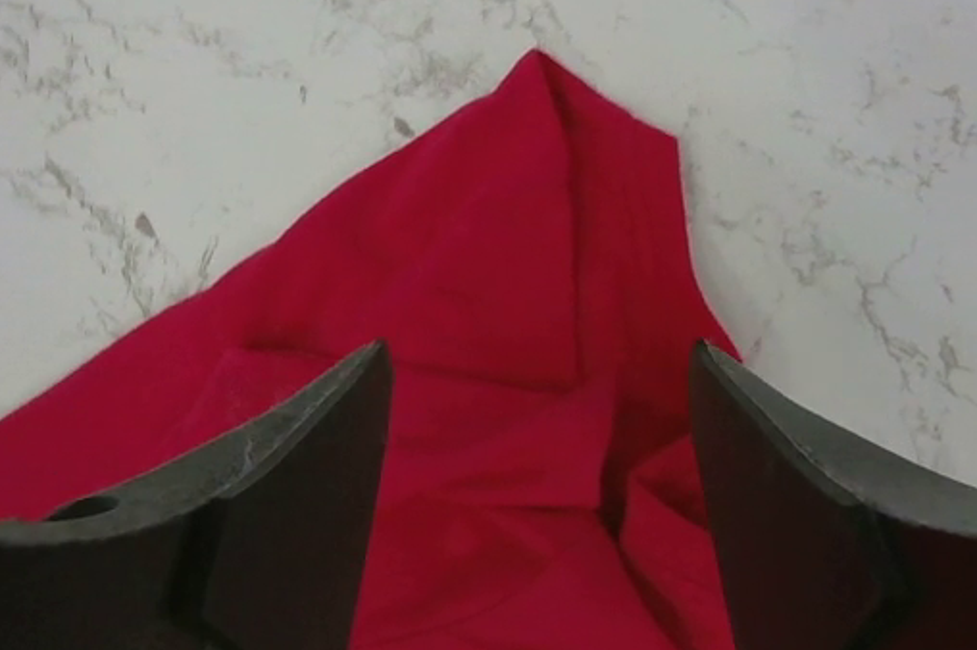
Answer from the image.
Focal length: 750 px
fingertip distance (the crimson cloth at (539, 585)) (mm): 115
